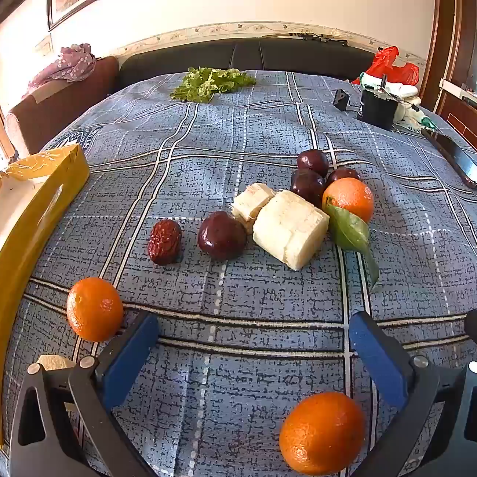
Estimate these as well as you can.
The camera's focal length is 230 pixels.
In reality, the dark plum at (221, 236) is 2.9 centimetres wide.
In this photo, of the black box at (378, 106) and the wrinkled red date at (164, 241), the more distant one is the black box.
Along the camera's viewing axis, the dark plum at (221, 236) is 12.3 centimetres out.
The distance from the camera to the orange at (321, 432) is 5.5 centimetres.
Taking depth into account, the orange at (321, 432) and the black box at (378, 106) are 34.5 centimetres apart.
